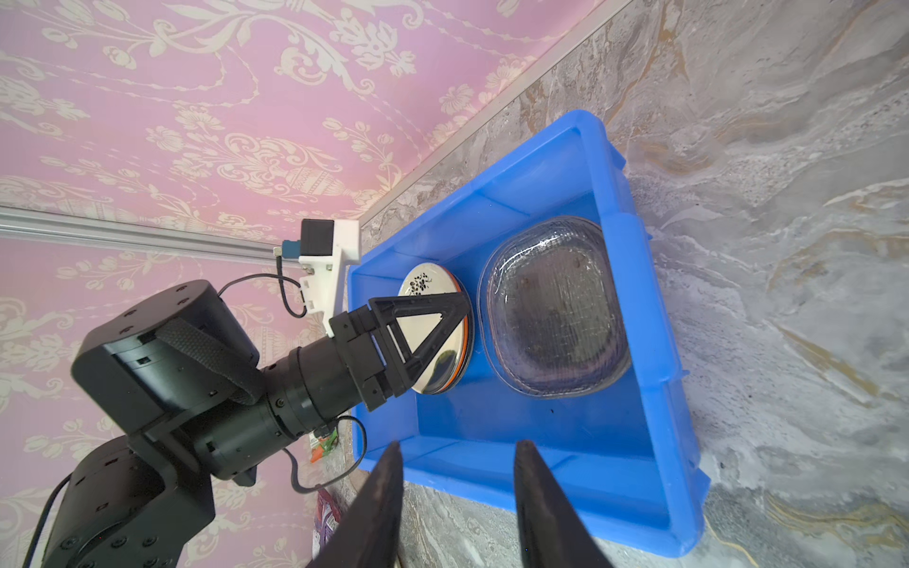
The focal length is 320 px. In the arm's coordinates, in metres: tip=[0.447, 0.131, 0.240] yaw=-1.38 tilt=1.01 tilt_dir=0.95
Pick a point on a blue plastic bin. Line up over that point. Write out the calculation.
Blue plastic bin: pixel (617, 442)
Going straight down, the gripper lands at: (671, 387)
Gap right in the image ≈ -0.043 m
Gap up in the image ≈ -0.045 m
Image right, in the arm's axes = (cos(yaw), sin(yaw)) = (cos(-1.38), sin(-1.38)) = (0.190, -0.982)
Image up, in the arm's axes = (-sin(yaw), cos(yaw)) = (0.982, 0.190)
Move = gap right × image right + gap up × image up = -0.043 × (0.190, -0.982) + (-0.045) × (0.982, 0.190) = (-0.052, 0.034) m
Goal = tip + move = (0.447, 0.131) + (-0.052, 0.034) = (0.395, 0.165) m
Distance to move = √((-0.052)² + 0.034²) = 0.062 m
Lined up before moving (within 0.02 m)? 0.062 ≥ 0.02, so no
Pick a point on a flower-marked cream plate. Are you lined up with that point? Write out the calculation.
Flower-marked cream plate: pixel (427, 279)
Going straight down, the gripper lands at: (671, 387)
Gap right in the image ≈ -0.253 m
Gap up in the image ≈ 0.109 m
Image right, in the arm's axes = (cos(yaw), sin(yaw)) = (cos(-1.38), sin(-1.38)) = (0.190, -0.982)
Image up, in the arm's axes = (-sin(yaw), cos(yaw)) = (0.982, 0.190)
Move = gap right × image right + gap up × image up = -0.253 × (0.190, -0.982) + 0.109 × (0.982, 0.190) = (0.059, 0.269) m
Goal = tip + move = (0.447, 0.131) + (0.059, 0.269) = (0.506, 0.400) m
Distance to move = √(0.059² + 0.269²) = 0.275 m
Lined up (within 0.02 m)? 0.275 ≥ 0.02, so no
